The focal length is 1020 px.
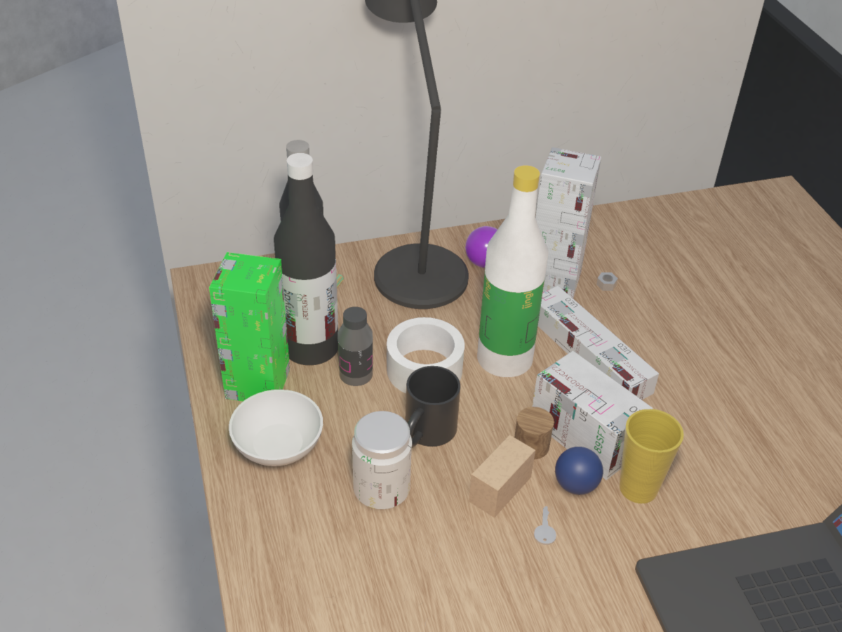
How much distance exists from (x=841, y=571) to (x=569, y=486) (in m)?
0.312

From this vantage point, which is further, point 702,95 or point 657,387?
point 702,95

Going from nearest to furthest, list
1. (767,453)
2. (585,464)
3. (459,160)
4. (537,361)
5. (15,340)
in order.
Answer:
1. (585,464)
2. (767,453)
3. (537,361)
4. (459,160)
5. (15,340)

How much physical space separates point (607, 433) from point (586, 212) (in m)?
0.329

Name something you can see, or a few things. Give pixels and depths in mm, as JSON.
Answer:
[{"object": "ball", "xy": [579, 470], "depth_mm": 1177}, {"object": "bottle", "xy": [513, 284], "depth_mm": 1245}]

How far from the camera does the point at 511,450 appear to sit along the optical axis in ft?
3.915

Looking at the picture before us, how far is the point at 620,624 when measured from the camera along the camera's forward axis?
1.088 metres

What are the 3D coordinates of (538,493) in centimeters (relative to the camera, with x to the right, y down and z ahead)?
(14.0, 21.1, 121.4)

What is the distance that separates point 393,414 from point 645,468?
291mm

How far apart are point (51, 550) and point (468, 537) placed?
137.0cm

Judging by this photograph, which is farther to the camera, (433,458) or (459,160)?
(459,160)

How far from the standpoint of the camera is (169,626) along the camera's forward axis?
2077 mm

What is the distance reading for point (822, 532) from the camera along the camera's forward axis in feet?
3.836

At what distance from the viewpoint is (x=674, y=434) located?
1.169 m

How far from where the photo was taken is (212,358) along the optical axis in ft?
4.477

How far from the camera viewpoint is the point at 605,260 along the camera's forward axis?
5.061 ft

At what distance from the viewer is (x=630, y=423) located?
3.838 ft

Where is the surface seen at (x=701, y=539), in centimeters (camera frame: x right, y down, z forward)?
(32.3, 25.7, 117.2)
